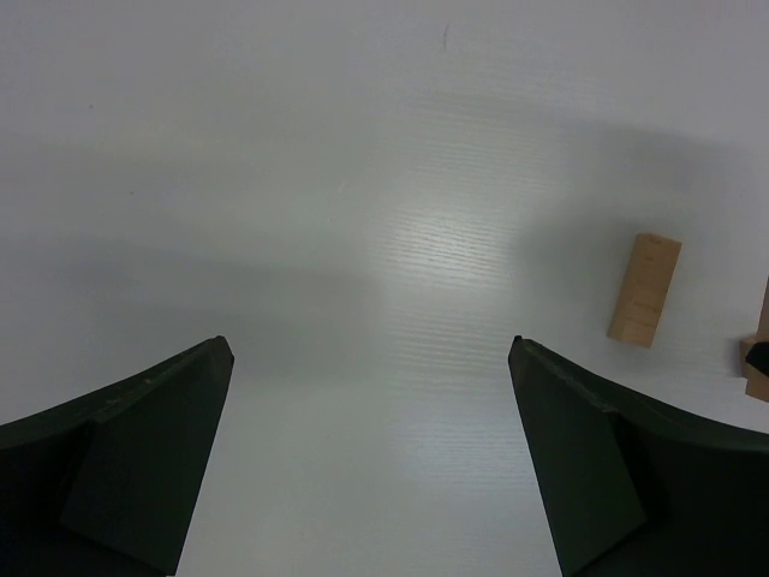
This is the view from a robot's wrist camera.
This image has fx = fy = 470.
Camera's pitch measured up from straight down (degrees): 9
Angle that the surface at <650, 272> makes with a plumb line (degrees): 88
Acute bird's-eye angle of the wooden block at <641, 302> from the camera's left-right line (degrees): 75
